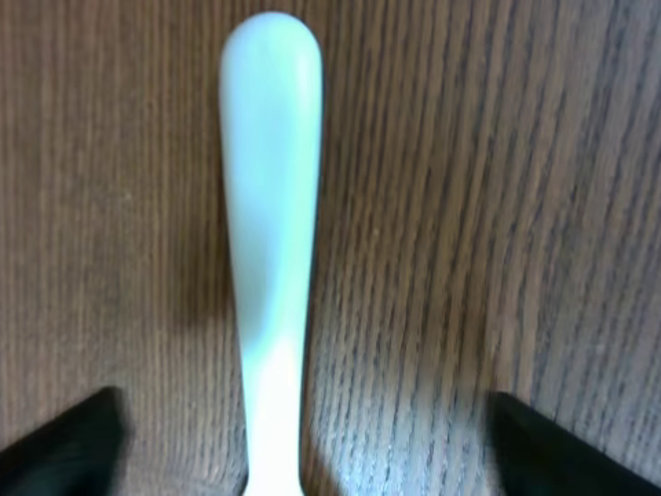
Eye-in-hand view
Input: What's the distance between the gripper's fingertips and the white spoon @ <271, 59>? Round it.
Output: 0.07 m
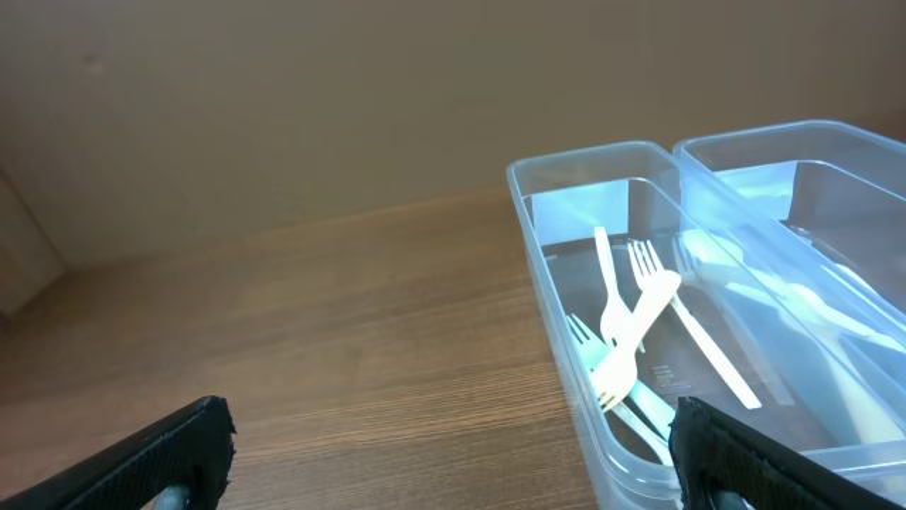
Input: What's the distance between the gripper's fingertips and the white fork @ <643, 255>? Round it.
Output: 0.36 m
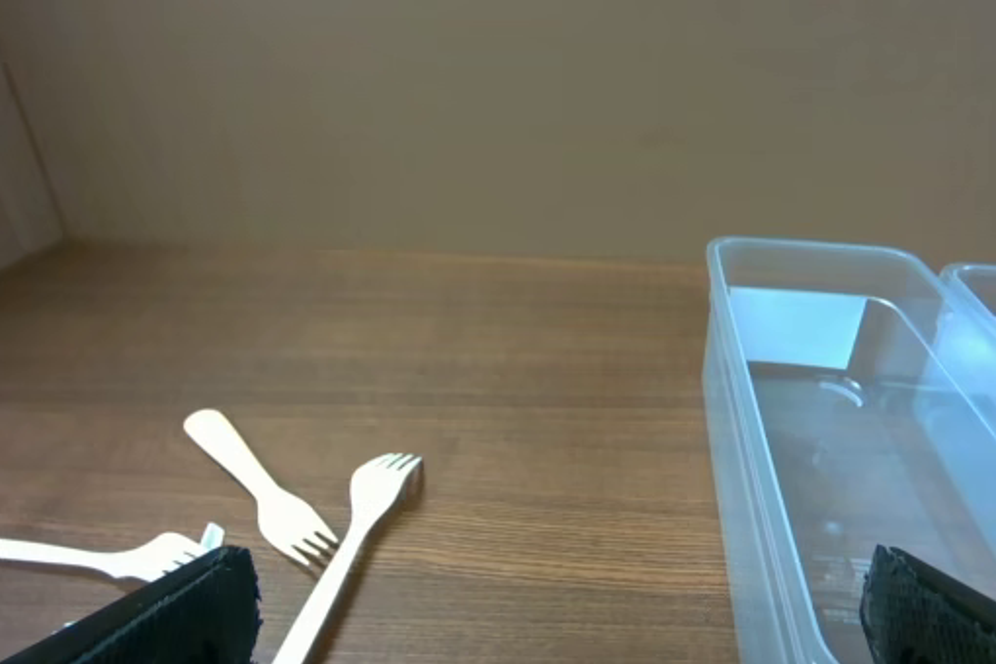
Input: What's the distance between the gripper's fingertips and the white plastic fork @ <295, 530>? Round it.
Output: 0.26 m
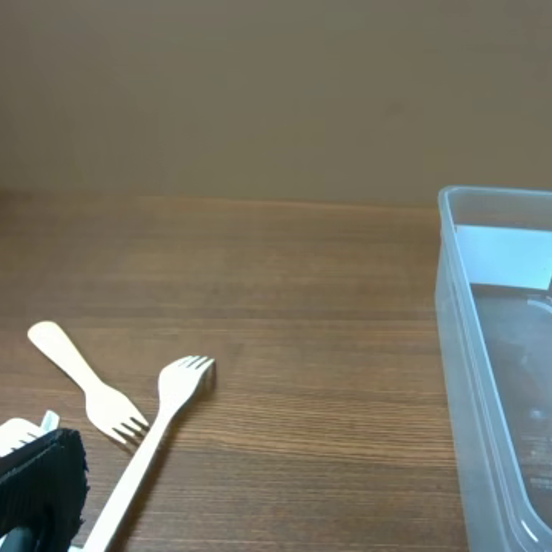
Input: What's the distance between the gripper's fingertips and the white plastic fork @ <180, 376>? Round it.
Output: 0.26 m
